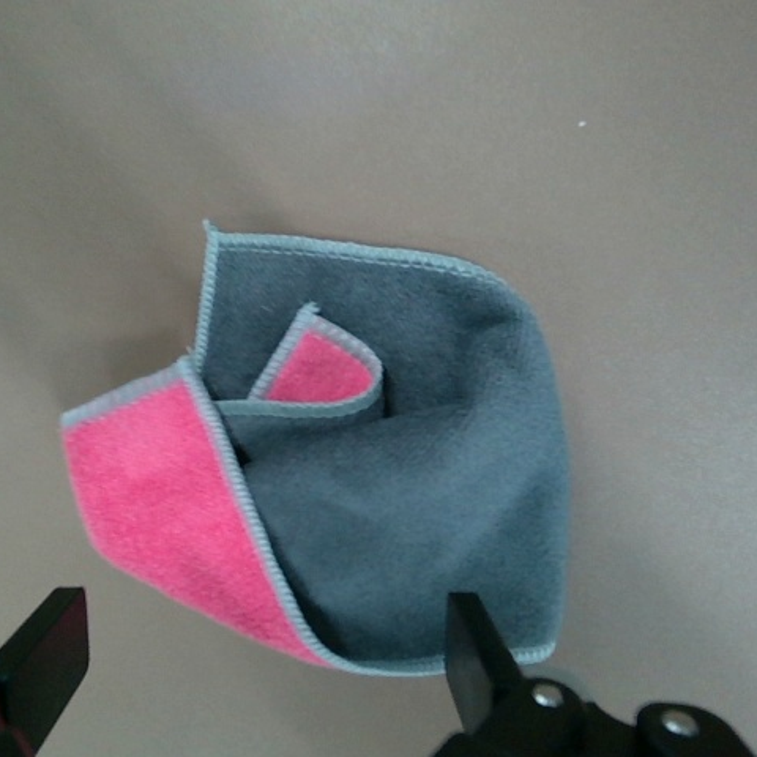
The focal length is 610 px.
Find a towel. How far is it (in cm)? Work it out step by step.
Pixel: (349, 461)
Edges: (62, 420), (567, 484)
Size in the image = √((567 - 62)² + (484 - 420)²) = 509 px
Physical size ≈ 18.3 cm
Distance from the camera = focal length · physical size / size in the image = 610 · 18.3 / 509 = 21.9 cm
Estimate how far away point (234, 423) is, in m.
0.23
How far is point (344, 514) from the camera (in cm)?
21.8
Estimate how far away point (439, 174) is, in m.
0.21
